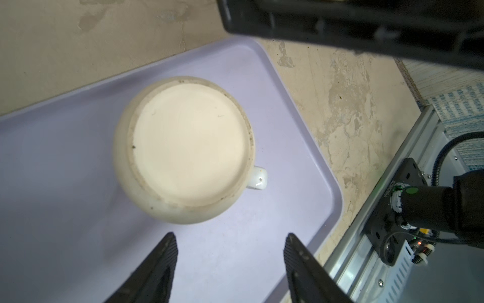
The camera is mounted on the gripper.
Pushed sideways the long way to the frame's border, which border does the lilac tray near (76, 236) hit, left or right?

right

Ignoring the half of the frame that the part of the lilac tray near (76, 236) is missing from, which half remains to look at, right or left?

left

